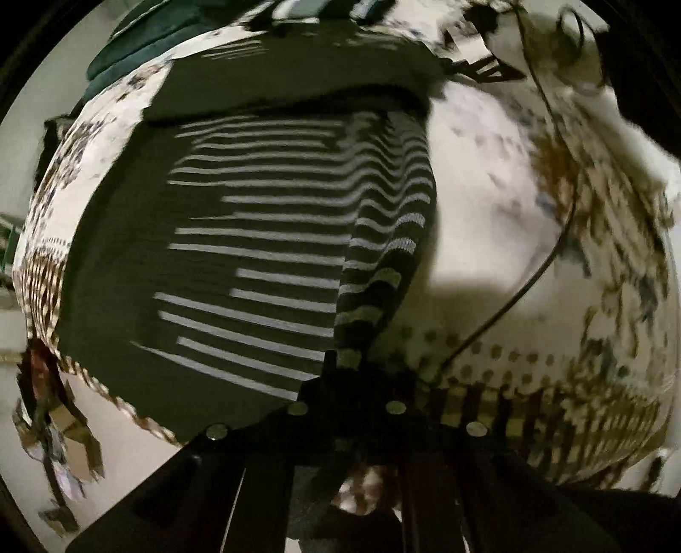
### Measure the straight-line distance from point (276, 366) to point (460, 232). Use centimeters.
17.4 centimetres

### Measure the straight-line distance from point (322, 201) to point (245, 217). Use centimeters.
6.8 centimetres

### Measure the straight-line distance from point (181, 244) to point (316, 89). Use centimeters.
22.9 centimetres

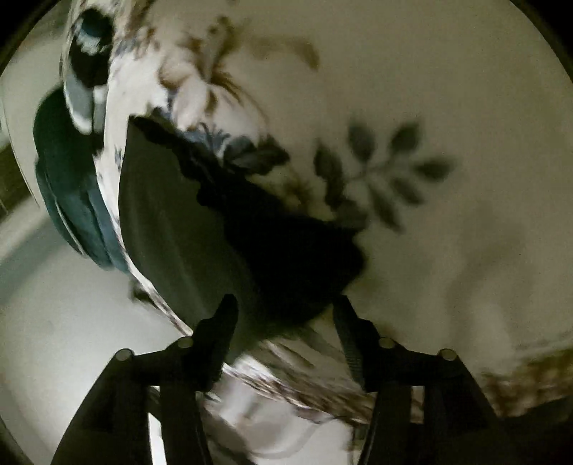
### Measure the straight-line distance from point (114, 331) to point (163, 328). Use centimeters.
46.0 centimetres

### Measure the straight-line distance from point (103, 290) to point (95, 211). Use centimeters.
137.4 centimetres

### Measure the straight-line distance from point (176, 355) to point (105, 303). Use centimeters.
202.8 centimetres

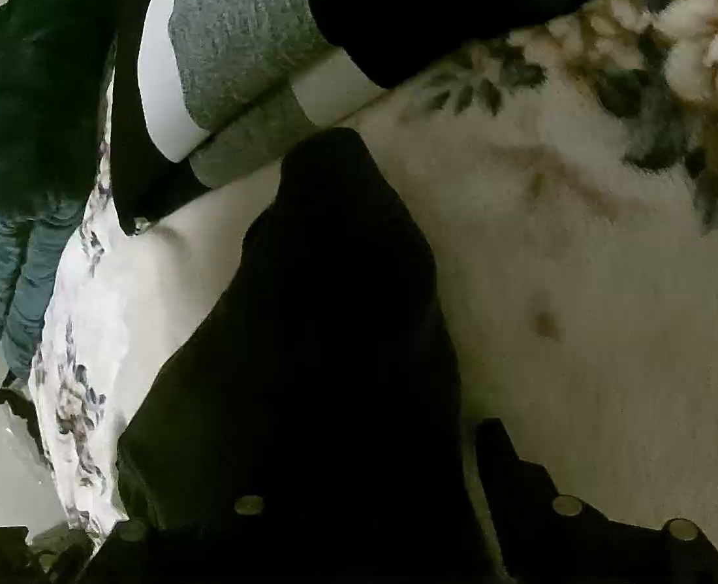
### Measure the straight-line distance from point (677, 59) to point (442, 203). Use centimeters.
9.8 centimetres

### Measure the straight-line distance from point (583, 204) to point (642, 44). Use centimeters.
6.3 centimetres

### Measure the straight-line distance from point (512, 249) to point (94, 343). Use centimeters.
36.6 centimetres

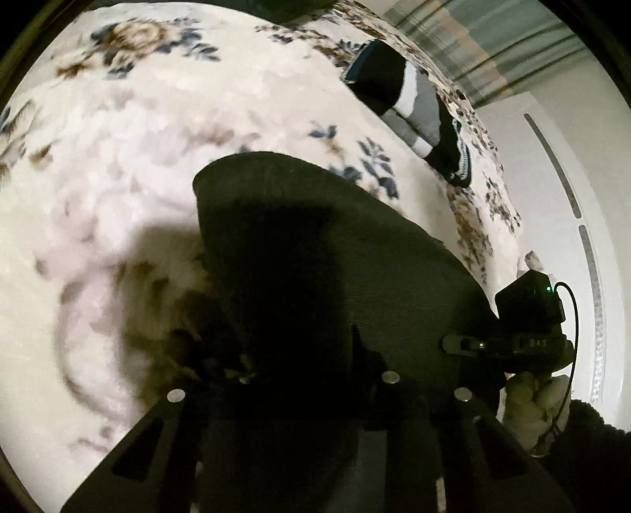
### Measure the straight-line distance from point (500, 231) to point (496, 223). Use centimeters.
2.9 centimetres

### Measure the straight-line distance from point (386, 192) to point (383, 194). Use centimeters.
0.8 centimetres

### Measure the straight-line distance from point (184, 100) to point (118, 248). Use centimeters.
12.7 centimetres

